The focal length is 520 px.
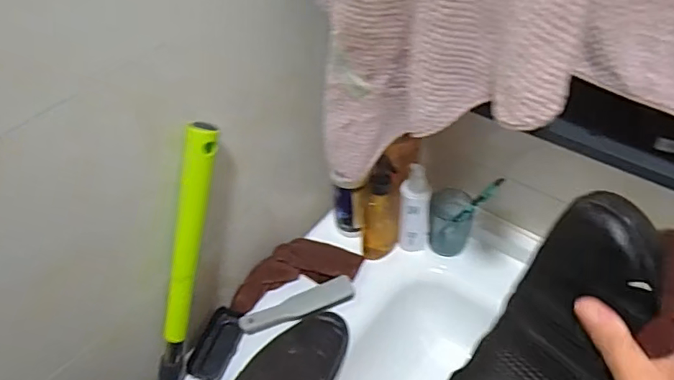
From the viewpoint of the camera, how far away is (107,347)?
73.8 centimetres

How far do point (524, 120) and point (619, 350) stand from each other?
0.20 m

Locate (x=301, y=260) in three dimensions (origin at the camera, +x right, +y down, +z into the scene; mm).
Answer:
(-58, 113, 825)

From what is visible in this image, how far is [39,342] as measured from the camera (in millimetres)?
634

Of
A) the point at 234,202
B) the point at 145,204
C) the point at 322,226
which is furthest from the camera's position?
the point at 322,226

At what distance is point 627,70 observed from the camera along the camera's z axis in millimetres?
446

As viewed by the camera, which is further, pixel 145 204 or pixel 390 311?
pixel 390 311

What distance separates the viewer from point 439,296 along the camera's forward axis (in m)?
0.86

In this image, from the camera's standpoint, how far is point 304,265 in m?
0.83

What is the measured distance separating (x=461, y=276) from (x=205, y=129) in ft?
1.62

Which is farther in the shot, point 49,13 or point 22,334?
point 22,334

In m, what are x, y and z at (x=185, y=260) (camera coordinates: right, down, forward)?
(-0.190, 0.089, 0.643)

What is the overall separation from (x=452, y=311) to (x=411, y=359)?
0.336ft

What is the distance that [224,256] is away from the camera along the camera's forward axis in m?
0.80

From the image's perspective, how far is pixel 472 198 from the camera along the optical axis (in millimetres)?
797

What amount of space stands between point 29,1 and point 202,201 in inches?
10.35

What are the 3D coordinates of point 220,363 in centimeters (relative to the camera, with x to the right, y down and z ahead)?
(-16.9, 25.2, 74.4)

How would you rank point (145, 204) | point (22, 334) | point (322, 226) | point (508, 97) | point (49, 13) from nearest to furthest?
point (508, 97) → point (49, 13) → point (22, 334) → point (145, 204) → point (322, 226)

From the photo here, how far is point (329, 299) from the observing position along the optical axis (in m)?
0.81

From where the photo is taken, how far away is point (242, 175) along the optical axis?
31.51 inches

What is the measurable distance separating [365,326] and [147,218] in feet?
1.20

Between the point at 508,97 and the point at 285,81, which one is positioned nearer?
the point at 508,97

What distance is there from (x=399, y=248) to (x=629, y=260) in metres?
0.56
